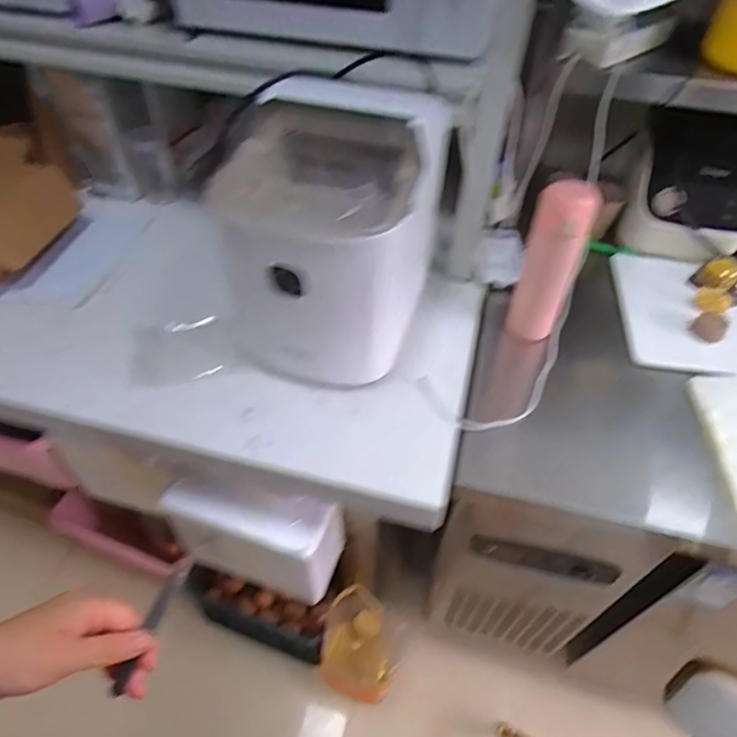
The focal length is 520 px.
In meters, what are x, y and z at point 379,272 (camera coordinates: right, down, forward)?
(0.012, -0.102, 0.558)

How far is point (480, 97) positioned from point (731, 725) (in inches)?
31.99

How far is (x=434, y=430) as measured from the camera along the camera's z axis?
660mm

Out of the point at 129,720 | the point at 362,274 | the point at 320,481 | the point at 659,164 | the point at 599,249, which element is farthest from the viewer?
the point at 129,720

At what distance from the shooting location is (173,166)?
1009 mm

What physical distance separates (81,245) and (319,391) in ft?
1.87

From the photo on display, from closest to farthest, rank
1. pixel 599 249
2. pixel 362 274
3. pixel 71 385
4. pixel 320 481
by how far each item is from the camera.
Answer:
pixel 362 274, pixel 320 481, pixel 71 385, pixel 599 249

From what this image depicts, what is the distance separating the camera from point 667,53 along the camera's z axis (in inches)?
34.97

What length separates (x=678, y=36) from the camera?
866 millimetres

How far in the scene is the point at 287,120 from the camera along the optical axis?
0.62 m

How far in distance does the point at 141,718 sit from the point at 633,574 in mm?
991

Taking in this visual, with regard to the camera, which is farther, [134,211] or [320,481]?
[134,211]

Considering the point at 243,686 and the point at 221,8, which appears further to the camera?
the point at 243,686

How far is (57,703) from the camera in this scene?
103.9 cm

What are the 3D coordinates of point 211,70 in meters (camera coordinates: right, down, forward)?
(-0.241, -0.459, 0.801)

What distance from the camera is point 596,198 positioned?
62.0 cm

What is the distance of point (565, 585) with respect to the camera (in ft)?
2.51

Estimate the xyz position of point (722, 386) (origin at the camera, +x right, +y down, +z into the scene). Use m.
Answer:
(0.470, 0.024, 0.693)

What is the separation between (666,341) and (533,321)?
20.7cm

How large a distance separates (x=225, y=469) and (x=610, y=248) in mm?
754

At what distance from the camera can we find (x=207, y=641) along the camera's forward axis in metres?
1.16

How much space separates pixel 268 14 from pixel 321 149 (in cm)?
29.2

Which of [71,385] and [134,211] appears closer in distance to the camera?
[71,385]
